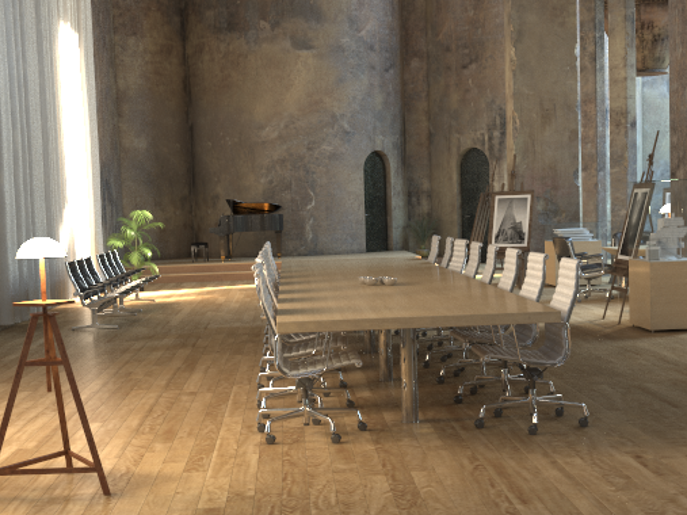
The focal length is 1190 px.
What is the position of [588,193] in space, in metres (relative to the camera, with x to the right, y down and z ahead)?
(4.31, -1.12, 21.00)

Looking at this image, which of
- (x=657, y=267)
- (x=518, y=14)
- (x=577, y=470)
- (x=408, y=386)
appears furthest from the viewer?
(x=518, y=14)

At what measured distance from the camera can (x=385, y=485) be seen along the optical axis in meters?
5.86

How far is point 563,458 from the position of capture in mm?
6341

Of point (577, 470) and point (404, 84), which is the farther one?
point (404, 84)

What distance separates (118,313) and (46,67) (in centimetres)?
391

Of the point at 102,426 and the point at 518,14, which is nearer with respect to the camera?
the point at 102,426

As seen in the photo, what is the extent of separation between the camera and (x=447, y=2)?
89.4 ft

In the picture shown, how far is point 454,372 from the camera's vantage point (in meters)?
9.50

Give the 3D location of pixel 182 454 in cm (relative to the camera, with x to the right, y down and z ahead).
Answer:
(-93, 113, 679)

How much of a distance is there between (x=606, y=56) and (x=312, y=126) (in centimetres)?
673

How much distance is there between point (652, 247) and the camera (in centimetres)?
2652

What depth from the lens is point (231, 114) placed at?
26.5 m

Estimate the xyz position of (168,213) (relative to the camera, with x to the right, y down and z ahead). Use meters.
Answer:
(-3.95, -0.98, 26.99)

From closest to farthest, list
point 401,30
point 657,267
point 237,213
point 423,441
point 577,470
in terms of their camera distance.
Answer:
point 577,470 → point 423,441 → point 657,267 → point 237,213 → point 401,30

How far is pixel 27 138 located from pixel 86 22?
19.3ft

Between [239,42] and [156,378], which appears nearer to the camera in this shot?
[156,378]

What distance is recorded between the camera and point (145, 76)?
2651cm

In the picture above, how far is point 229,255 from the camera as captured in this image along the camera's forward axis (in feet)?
82.3

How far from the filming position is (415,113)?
28.2m

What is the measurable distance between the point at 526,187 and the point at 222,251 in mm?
7251

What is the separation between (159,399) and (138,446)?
1.81m

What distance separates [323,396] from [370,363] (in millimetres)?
1765
